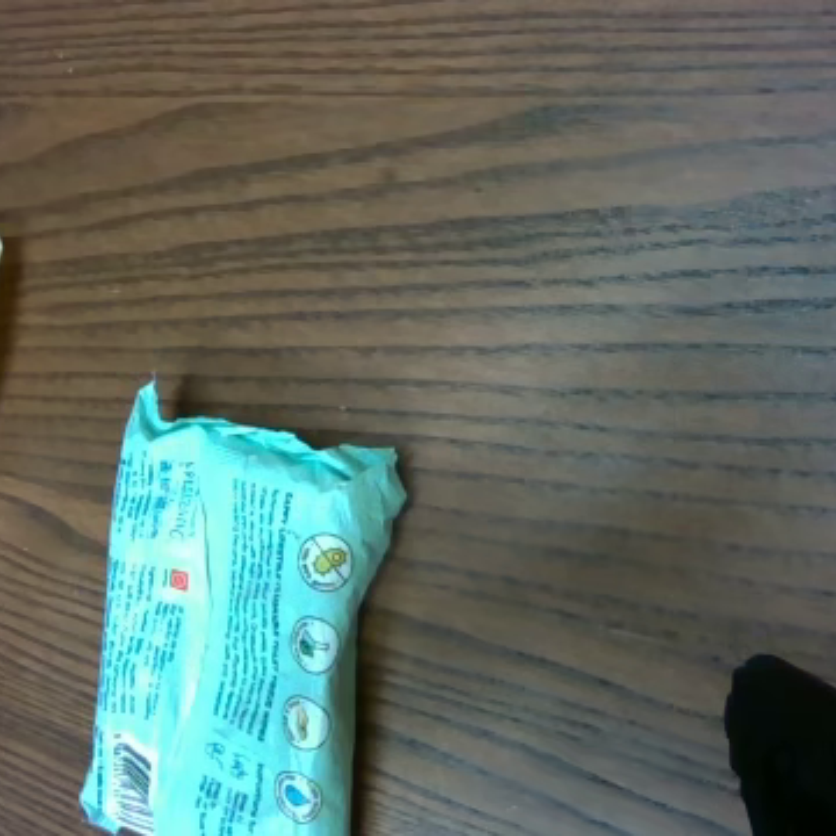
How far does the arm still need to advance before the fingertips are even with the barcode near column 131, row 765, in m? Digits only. 0.065
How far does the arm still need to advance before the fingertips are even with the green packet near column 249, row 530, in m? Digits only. 0.076
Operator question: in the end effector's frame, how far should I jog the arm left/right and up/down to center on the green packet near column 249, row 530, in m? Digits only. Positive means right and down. -0.028, 0.026
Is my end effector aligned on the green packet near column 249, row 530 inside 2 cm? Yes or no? No.
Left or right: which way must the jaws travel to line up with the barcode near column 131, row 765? left
